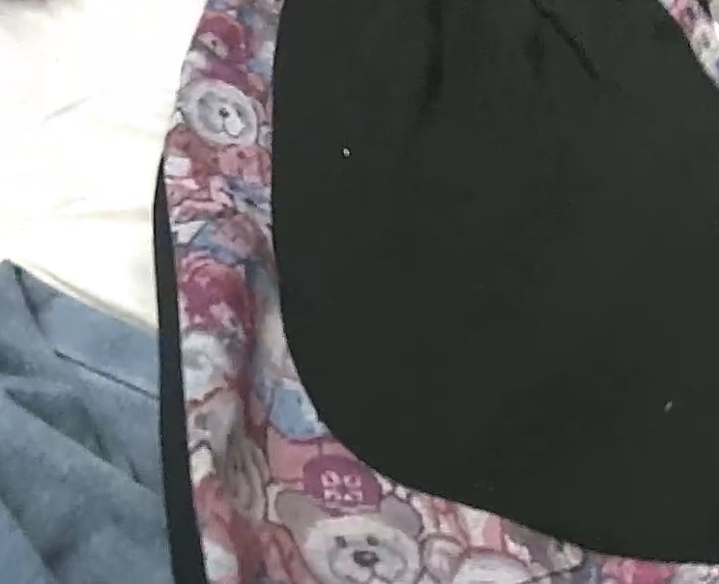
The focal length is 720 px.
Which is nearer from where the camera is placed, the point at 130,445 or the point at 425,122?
the point at 130,445

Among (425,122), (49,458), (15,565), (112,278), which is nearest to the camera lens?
(15,565)

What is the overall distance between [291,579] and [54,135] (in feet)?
0.694

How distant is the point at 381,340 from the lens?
273 millimetres

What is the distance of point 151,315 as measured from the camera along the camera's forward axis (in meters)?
0.261

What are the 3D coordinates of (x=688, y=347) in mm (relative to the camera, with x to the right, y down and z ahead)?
(173, 20, 348)

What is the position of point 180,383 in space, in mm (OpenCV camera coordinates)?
(-49, 25, 192)

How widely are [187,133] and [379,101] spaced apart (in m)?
0.108

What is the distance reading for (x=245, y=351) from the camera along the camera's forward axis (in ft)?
0.732

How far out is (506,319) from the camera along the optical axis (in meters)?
0.306

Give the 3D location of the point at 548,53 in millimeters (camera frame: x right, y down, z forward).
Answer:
(131, -165, 457)

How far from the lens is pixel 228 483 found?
0.585 ft

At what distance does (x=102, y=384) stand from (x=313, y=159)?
0.146 metres

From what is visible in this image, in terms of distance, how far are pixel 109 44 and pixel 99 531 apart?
0.264m

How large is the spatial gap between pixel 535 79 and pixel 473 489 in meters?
0.287

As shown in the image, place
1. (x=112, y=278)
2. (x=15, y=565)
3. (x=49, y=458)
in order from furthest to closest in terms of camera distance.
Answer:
(x=112, y=278) > (x=49, y=458) > (x=15, y=565)

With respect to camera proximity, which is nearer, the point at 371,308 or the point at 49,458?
the point at 49,458

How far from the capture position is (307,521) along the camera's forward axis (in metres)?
0.203

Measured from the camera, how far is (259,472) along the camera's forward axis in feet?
0.670

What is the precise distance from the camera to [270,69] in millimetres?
351

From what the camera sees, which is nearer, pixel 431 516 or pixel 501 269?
pixel 431 516

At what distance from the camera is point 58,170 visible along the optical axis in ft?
0.909

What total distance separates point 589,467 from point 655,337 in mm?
100
